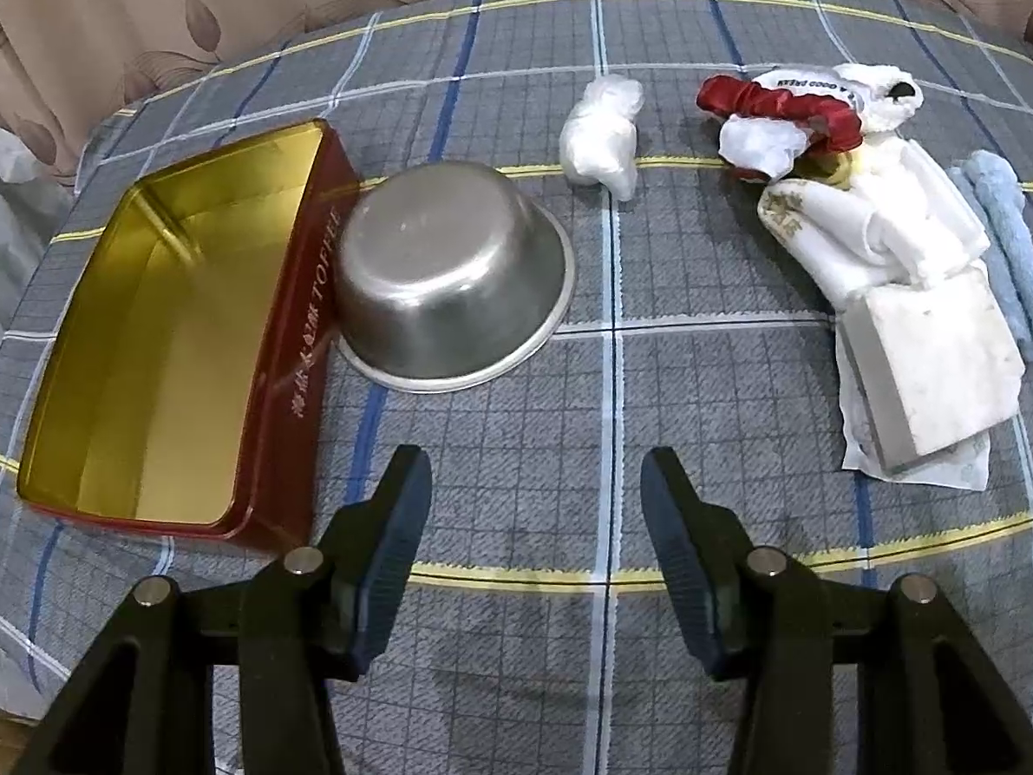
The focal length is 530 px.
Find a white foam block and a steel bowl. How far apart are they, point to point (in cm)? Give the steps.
White foam block: pixel (935, 356), depth: about 16.1 cm
Steel bowl: pixel (454, 273), depth: about 21.7 cm
Offset across the image: about 19.0 cm
Depth offset = 21.7 - 16.1 = 5.6 cm
Total distance = sqrt(offset across the image^2 + depth offset^2) = sqrt(19.0^2 + 5.6^2) = 19.8 cm
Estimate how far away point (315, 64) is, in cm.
42.3
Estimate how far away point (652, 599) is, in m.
0.17
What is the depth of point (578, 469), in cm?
20.3
